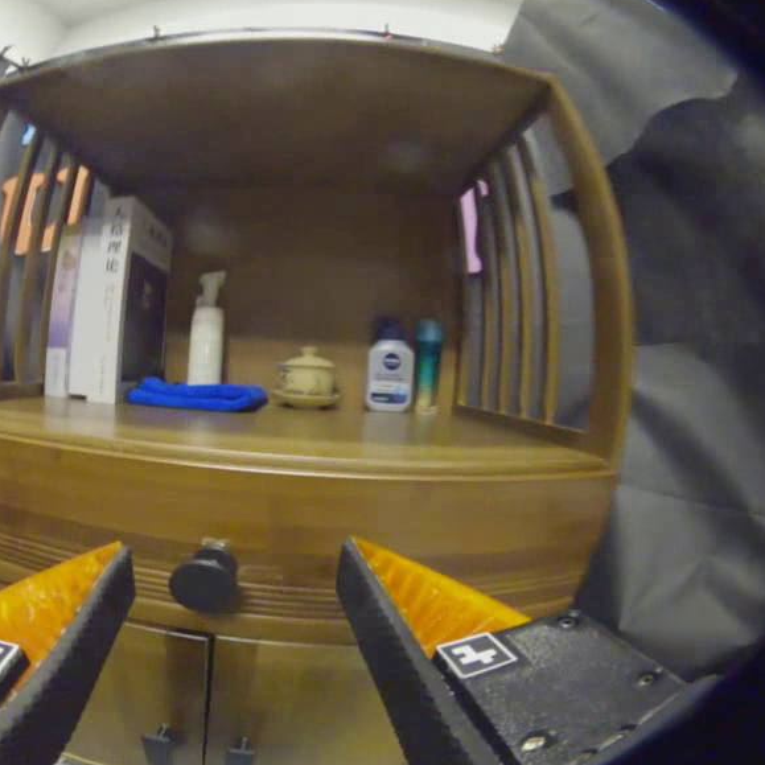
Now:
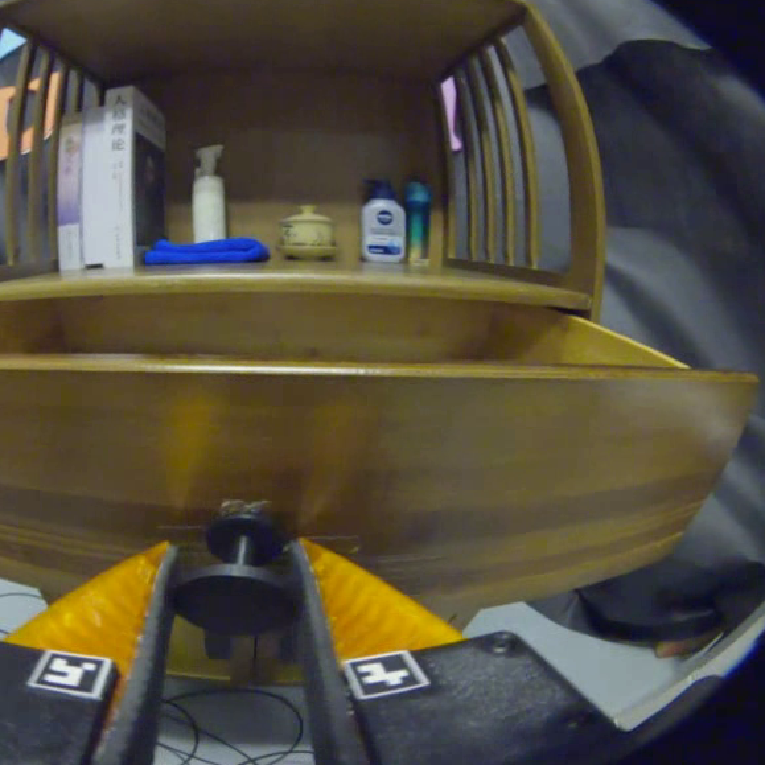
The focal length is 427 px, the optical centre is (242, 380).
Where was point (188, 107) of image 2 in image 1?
[195, 224]
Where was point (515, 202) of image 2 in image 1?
[533, 343]
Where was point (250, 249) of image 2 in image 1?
[239, 397]
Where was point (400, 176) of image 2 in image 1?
[412, 311]
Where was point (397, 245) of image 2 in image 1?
[403, 392]
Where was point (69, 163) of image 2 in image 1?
[64, 279]
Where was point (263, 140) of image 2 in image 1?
[269, 267]
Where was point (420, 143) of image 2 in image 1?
[435, 272]
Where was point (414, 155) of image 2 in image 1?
[427, 287]
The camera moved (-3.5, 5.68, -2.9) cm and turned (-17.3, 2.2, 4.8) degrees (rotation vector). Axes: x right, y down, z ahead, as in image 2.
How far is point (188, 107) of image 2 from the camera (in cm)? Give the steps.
Same point in image 1: (195, 224)
Lens distortion: too large to triangulate
Depth ~ 52.9 cm
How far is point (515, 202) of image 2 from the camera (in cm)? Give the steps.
Same point in image 1: (533, 343)
Lens distortion: too large to triangulate
Depth ~ 35.6 cm
